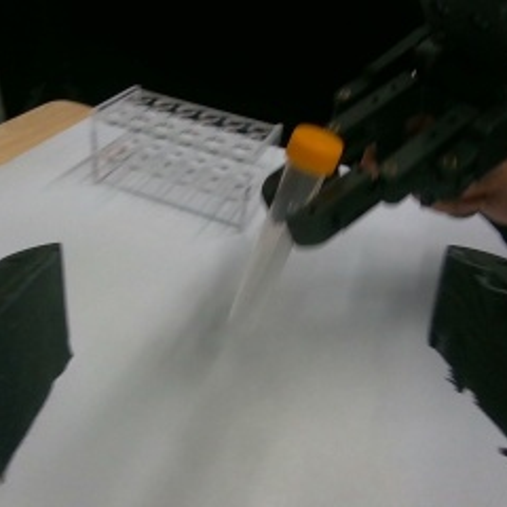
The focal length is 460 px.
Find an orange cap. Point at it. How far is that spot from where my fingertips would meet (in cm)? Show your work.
Where the fingertips would meet: at (246, 284), depth: about 11.4 cm
Orange cap: at (313, 151), depth: about 17.9 cm
Ahead = object depth - fingertip depth = 17.9 - 11.4 = 6.5 cm
Right of the fingertips: about 3.2 cm
Down from the fingertips: about -4.8 cm
Straight-line distance = sqrt(ahead^2 + right^2 + down^2) = sqrt(6.5^2 + 3.2^2 + (-4.8)^2) = 8.7 cm
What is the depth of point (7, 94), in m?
1.430
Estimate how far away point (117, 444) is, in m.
0.248
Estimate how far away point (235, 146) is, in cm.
40.0
